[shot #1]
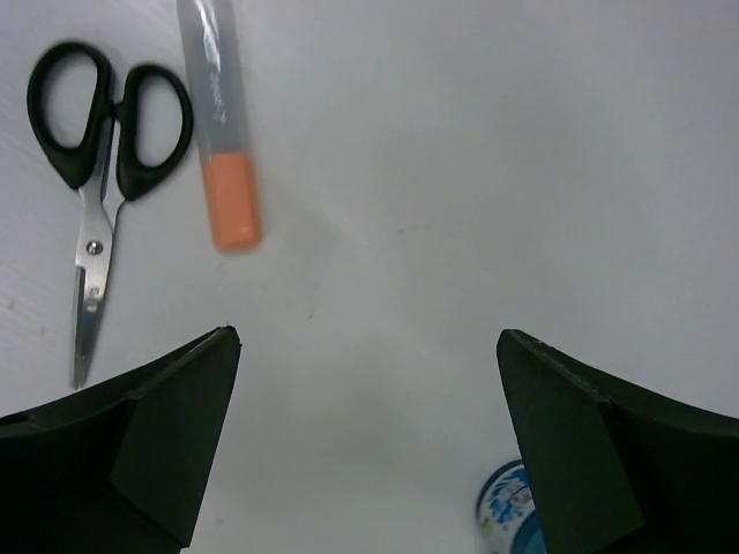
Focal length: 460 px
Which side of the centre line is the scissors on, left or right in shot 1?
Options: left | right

left

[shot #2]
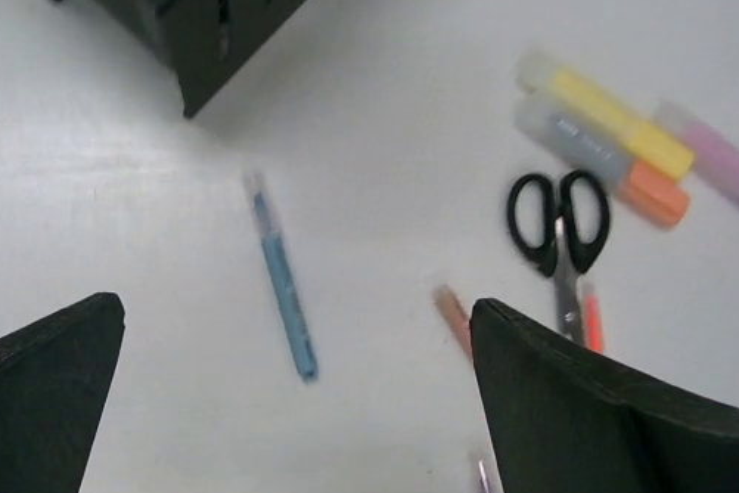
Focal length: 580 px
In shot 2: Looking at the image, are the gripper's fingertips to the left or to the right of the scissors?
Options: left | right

left

